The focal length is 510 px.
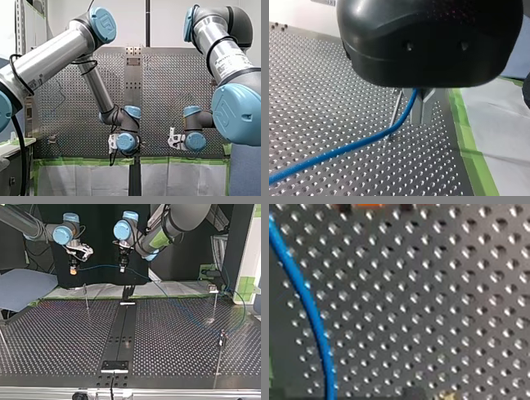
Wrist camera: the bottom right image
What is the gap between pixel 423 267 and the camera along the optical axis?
39.9 centimetres

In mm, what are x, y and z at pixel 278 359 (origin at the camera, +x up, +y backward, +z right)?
(-55, -479, -115)

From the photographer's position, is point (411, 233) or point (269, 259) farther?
point (269, 259)

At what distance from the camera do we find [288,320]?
1.483ft

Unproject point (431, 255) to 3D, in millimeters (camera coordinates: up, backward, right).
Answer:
(34, -393, 24)

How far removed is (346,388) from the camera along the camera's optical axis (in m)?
0.482

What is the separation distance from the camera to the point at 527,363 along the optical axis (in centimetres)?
42.6

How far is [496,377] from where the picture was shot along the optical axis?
0.439m

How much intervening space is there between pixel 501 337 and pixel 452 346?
4.0 centimetres

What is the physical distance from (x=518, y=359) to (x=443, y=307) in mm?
77

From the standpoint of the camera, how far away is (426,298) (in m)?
0.412

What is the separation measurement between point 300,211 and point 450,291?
0.428 feet

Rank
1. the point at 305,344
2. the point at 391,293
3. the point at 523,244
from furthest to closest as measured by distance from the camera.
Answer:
the point at 305,344 > the point at 391,293 > the point at 523,244

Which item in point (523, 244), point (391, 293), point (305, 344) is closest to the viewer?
point (523, 244)

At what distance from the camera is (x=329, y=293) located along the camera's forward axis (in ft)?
1.403

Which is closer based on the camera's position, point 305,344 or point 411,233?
point 411,233

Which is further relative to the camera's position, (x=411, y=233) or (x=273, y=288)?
(x=273, y=288)

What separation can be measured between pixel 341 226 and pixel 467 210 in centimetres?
9.4

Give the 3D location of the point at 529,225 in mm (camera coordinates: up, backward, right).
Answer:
(52, -371, 87)

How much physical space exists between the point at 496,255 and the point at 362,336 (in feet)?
0.436

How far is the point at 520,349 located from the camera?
0.420m

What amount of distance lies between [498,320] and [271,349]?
208mm

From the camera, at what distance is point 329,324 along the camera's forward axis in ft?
1.457
